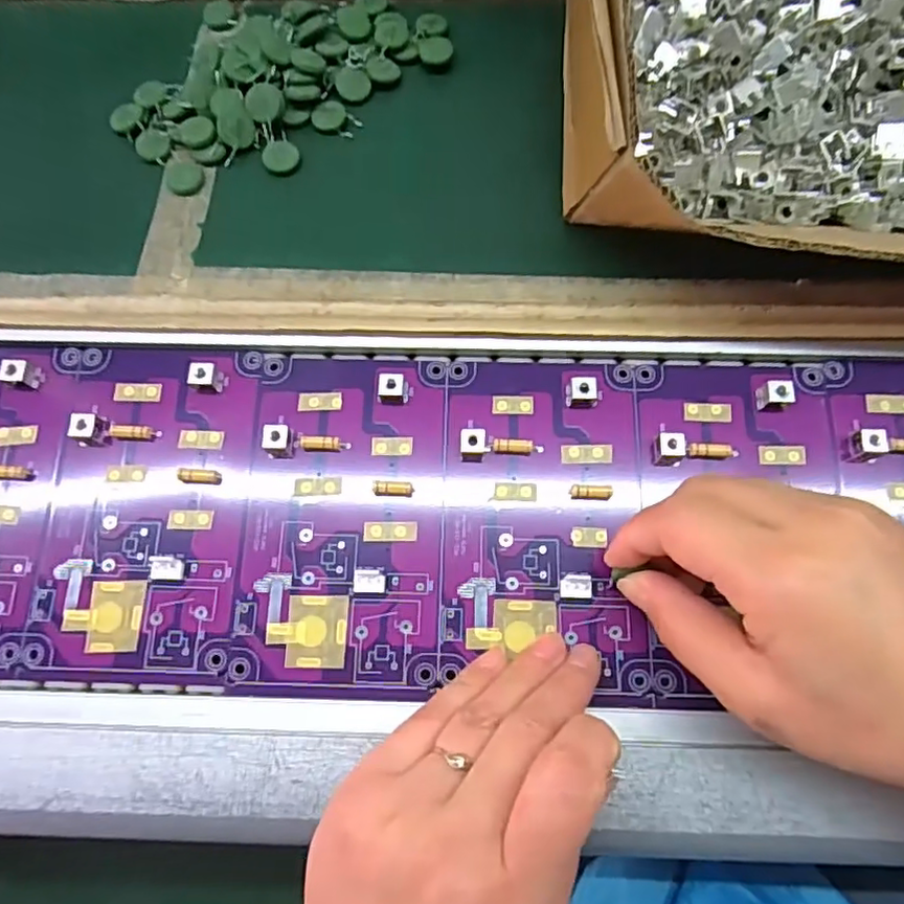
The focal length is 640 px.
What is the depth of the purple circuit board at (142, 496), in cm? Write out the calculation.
Edges: (133, 349), (133, 686)
Real size ≈ 14.2 cm
Apparent size = 686 - 349 = 337 px
Distance from the camera = focal length · real size / apparent size = 640 · 14.2 / 337 = 27.0 cm
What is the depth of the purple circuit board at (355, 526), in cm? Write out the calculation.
Edges: (359, 358), (339, 687)
Real size ≈ 13.9 cm
Apparent size = √((359 - 339)² + (687 - 358)²) = 330 px
Distance from the camera = focal length · real size / apparent size = 640 · 13.9 / 330 = 27.0 cm
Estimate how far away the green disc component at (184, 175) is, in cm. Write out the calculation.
Edges: (164, 177), (205, 177)
Real size ≈ 2.0 cm
Apparent size = 205 - 164 = 41 px
Distance from the camera = focal length · real size / apparent size = 640 · 2.0 / 41 = 31.2 cm
